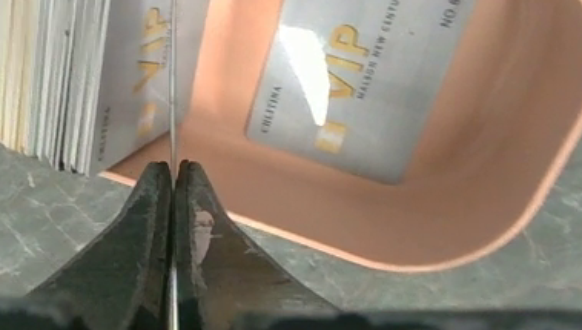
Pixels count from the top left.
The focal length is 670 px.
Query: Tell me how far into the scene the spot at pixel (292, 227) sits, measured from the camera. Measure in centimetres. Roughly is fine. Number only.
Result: 21
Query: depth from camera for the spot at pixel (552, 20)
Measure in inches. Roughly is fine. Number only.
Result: 8
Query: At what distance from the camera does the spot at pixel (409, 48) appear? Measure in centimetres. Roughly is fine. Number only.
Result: 21
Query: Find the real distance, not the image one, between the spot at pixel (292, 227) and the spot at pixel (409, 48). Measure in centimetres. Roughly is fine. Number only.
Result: 7
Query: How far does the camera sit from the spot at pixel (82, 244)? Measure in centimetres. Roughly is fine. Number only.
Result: 27
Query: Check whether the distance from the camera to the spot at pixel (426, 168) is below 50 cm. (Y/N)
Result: Y.
